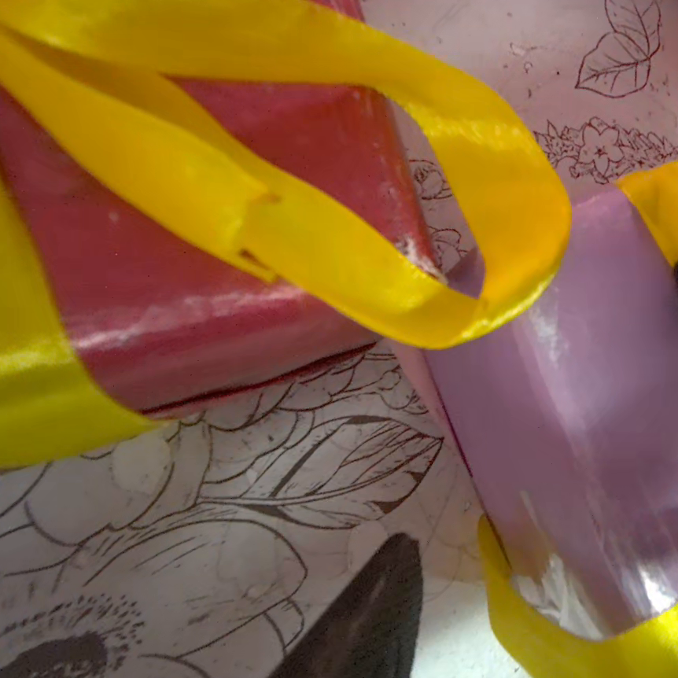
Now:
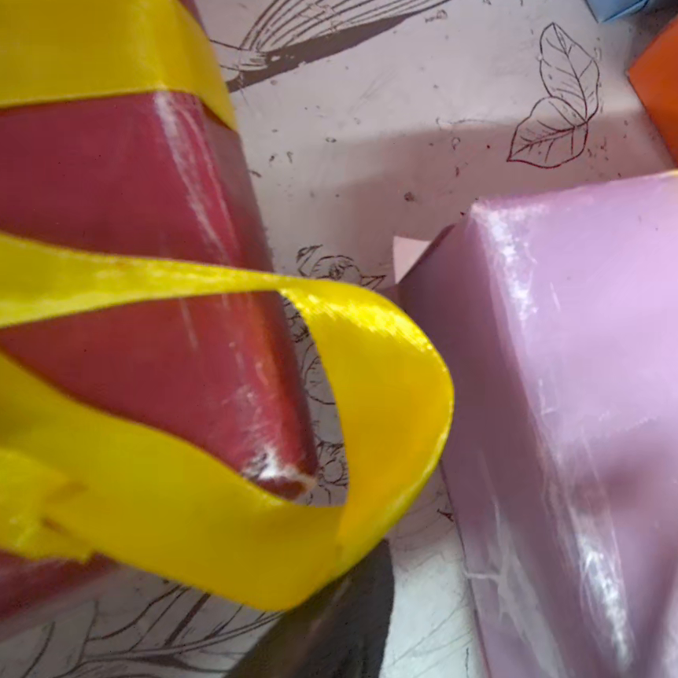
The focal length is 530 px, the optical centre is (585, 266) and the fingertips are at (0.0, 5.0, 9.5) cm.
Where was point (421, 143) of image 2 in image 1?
[496, 65]
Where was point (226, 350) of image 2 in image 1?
[370, 149]
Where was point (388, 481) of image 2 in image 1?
[520, 270]
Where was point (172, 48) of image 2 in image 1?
out of view
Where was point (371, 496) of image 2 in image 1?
[508, 277]
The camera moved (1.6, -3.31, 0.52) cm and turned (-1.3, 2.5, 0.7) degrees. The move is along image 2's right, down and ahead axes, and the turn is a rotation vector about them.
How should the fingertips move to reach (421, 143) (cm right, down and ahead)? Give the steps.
Same point in image 1: (496, 65)
Lens distortion: small
Without the rotation = (496, 65) rotated by (1.3, -2.5, -0.7) degrees = (469, 51)
Shift in y = 51 − 143 = -92 px
Pixels from centre = 51 − 266 = -215 px
Depth = (focal length × move down − pixels from centre × move ahead) ÷ shift = (530 × (-3.31) − (-215) × 0.52) ÷ (-92) = (-1754.3 − (-111.8)) ÷ (-92) = -1642.5 ÷ (-92) = 17.9 cm
Right of the camera ≈ -5.5 cm
Down from the camera ≈ -3.9 cm
Offset = (right, down, depth) − fingertips = (-5.5, -3.9, 17.9) − (0.0, 5.0, 9.5) = (-5.5, -8.9, 8.4) cm
Would the fingertips close on that exact spot? no
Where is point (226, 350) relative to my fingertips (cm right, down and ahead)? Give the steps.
Same point in image 1: (370, 149)
Lens distortion: small
Without the rotation = (370, 149) rotated by (1.3, -2.5, -0.7) degrees = (340, 137)
Shift in y = 137 − 350 = -213 px
Pixels from centre = 137 − 266 = -129 px
Depth = (focal length × move down − pixels from centre × move ahead) ÷ shift = (530 × (-3.31) − (-129) × 0.52) ÷ (-213) = (-1754.3 − (-67.08)) ÷ (-213) = -1687.22 ÷ (-213) = 7.9 cm
Right of the camera = (x − centre x) × depth ÷ focal length = (226 − 585) × 7.9 ÷ 530 = -5.4 cm
Down from the camera = (y − centre y) × depth ÷ focal length = (350 − 266) × 7.9 ÷ 530 = 1.3 cm
Offset = (right, down, depth) − fingertips = (-5.4, 1.3, 7.9) − (0.0, 5.0, 9.5) = (-5.4, -3.7, -1.6) cm
Would the fingertips close on that exact spot? no
